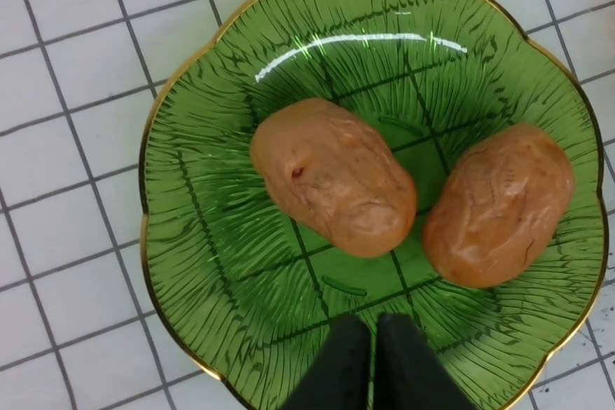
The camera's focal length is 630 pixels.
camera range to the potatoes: 302 mm.
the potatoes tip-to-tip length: 91 mm.
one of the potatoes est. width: 60 mm.
